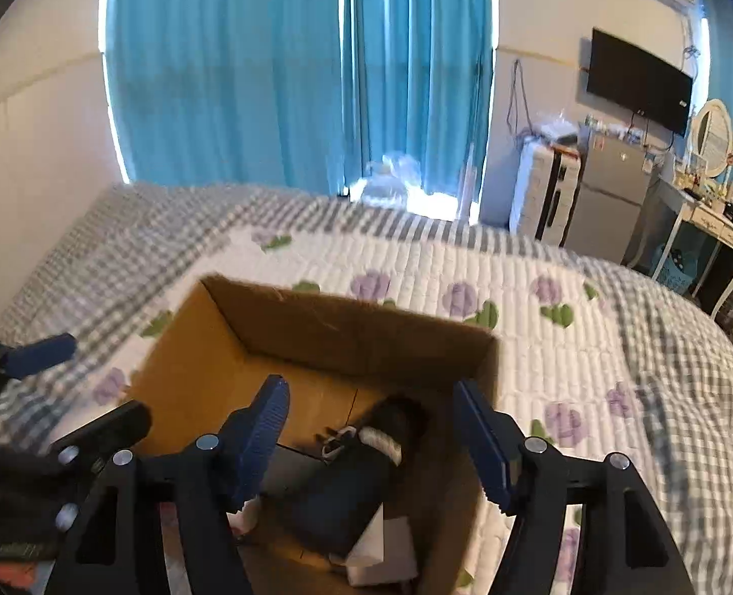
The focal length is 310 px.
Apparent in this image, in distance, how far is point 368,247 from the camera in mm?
379

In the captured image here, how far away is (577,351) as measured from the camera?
0.848ft

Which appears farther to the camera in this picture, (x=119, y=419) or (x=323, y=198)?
(x=323, y=198)

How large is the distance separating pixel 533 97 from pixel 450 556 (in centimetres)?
193.6

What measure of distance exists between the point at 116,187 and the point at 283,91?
0.929 m

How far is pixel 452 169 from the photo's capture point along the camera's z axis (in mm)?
1850

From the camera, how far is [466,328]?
0.173 meters

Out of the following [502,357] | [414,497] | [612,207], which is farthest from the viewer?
[612,207]

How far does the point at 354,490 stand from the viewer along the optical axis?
0.503 feet

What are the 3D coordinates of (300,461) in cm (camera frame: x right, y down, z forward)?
(-4.6, 11.2, 19.0)

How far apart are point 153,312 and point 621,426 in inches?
19.38

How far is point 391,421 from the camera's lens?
0.660 ft

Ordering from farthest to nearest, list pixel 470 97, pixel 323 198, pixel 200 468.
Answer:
pixel 470 97, pixel 323 198, pixel 200 468

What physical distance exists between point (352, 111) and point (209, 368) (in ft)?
6.504

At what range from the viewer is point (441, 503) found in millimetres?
179

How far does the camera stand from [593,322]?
278 mm

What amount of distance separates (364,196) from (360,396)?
1284 mm

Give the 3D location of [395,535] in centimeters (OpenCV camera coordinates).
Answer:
(1.8, 15.7, 16.1)

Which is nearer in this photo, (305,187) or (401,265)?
(401,265)

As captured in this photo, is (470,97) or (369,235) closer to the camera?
(369,235)

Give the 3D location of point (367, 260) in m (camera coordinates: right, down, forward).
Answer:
(0.001, -0.043, 0.362)

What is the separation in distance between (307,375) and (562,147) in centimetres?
150.4

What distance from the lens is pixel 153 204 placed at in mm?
542
